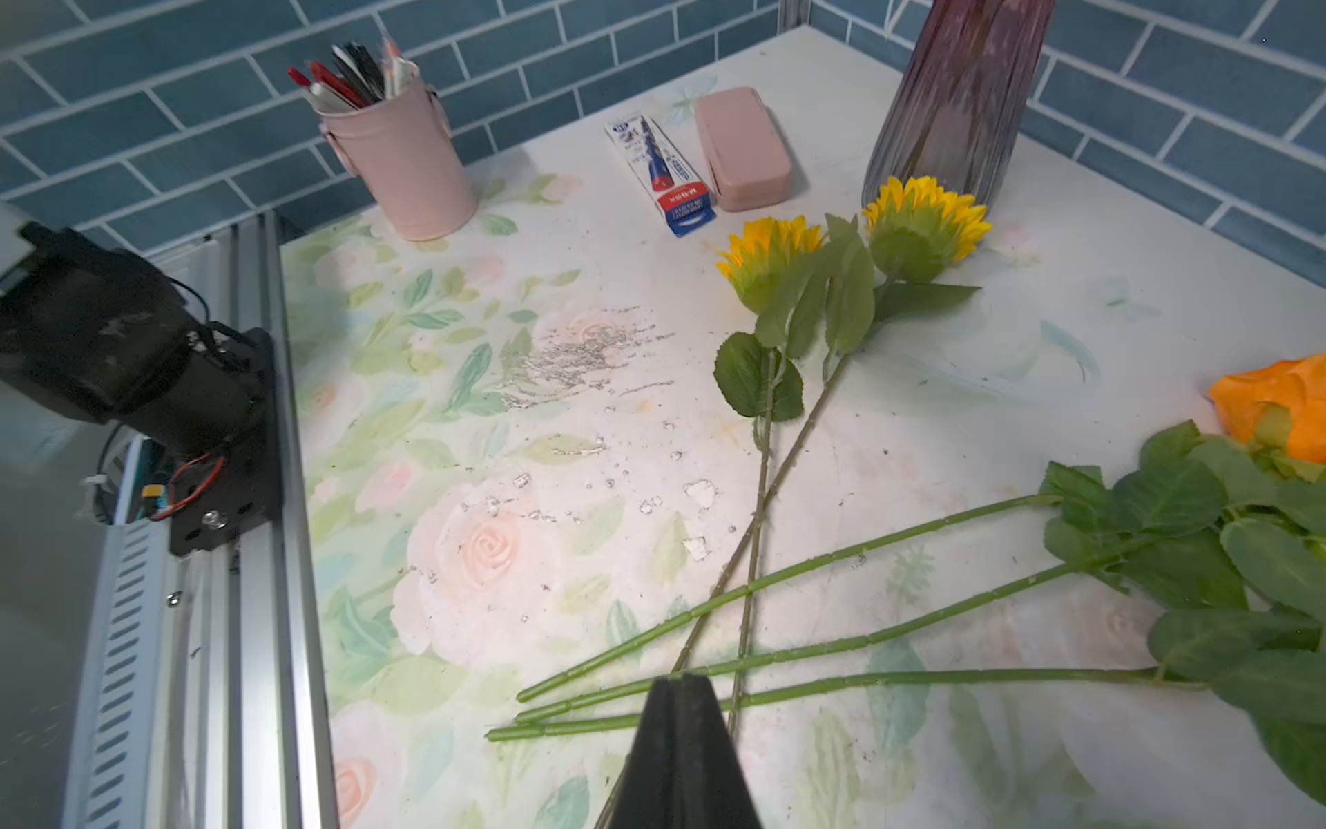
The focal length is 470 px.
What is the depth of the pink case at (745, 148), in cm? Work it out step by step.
Physical span ≈ 7.4 cm
Edges: (706, 158), (781, 139)
Span in the image = √((781 - 706)² + (158 - 139)²) = 77 px
Distance = focal length × physical span / span in the image = 470 × 7.4 / 77 = 45.2 cm
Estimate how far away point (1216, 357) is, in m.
0.32
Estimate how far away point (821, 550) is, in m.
0.28
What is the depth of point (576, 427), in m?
0.35
